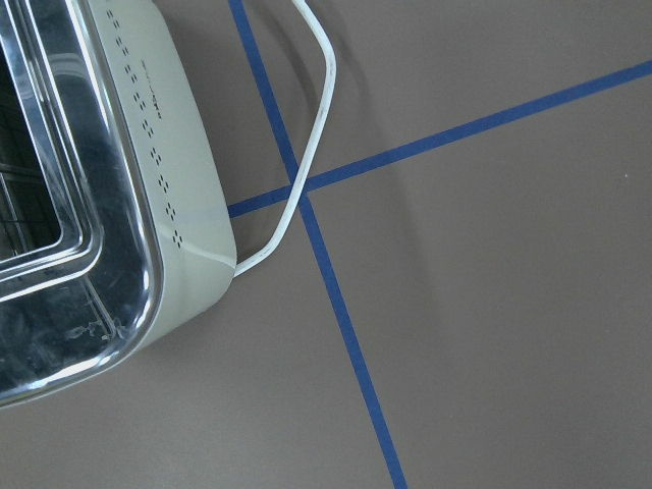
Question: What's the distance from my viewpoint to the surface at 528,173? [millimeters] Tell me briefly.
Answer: 360 millimetres.

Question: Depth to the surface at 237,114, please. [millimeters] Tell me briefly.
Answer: Its depth is about 361 millimetres.

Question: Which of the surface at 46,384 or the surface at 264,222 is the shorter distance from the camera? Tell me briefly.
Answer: The surface at 46,384 is the nearer one.

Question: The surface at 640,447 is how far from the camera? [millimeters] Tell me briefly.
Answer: Somewhere near 367 millimetres.

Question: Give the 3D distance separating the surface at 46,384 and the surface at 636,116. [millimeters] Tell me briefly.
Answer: Close to 415 millimetres.

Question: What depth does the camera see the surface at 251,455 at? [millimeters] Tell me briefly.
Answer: Estimated at 372 millimetres.

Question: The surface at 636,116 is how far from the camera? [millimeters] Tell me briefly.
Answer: That's 357 millimetres.

